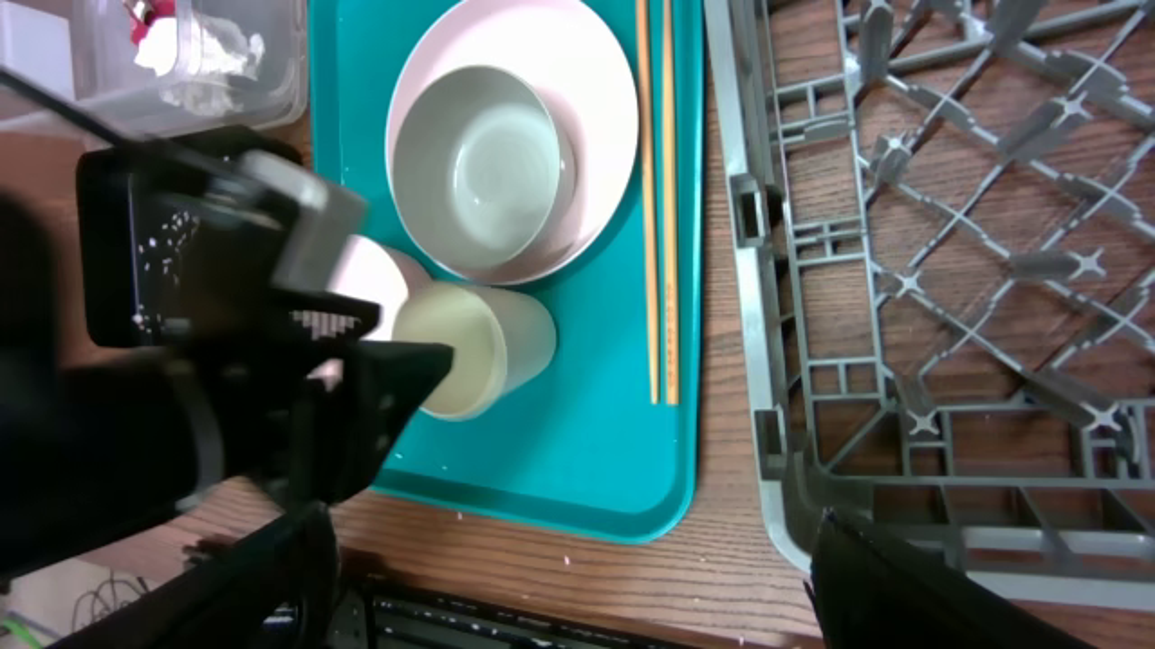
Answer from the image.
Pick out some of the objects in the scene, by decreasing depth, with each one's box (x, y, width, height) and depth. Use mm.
- clear plastic container: [0, 0, 307, 135]; 576 mm
- gray bowl: [390, 67, 186, 212]; 391 mm
- teal tray: [309, 0, 395, 543]; 384 mm
- pink plate: [386, 0, 253, 285]; 353 mm
- wooden chopstick: [662, 0, 18, 406]; 342 mm
- gray plastic dish rack: [704, 0, 451, 611]; 287 mm

